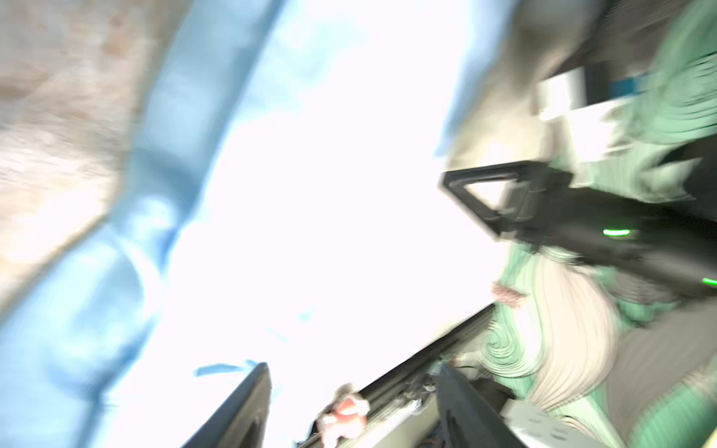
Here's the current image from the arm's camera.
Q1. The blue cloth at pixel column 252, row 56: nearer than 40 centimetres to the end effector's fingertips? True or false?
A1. true

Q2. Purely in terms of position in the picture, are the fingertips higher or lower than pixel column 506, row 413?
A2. higher

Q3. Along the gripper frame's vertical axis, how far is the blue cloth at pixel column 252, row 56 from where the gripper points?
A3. 10.7 centimetres up

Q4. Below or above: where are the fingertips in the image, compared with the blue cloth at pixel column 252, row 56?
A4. below

